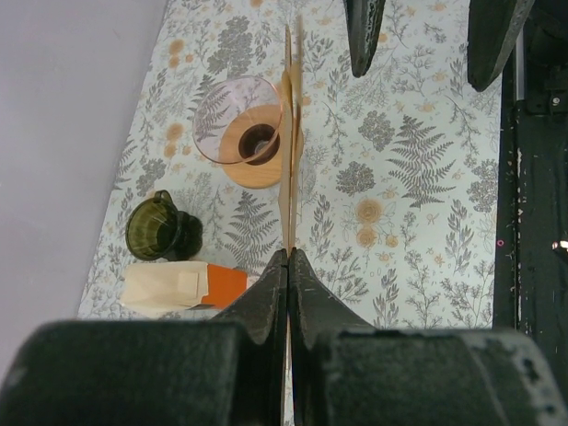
From where the picture was taken, the surface at (400, 133) is about 22.6 inches away.
Between the surface at (66, 37) and the surface at (149, 59), the one lying at greater depth is the surface at (149, 59).
Looking through the camera, the surface at (259, 223) is about 24.3 inches away.
Out of the surface at (188, 174) and the surface at (489, 253), closest to the camera is the surface at (489, 253).
The surface at (201, 264) lies at roughly 19.1 inches from the camera.
Measured in 3D, the distance from the surface at (400, 133) to the surface at (66, 37) is 24.2 inches.
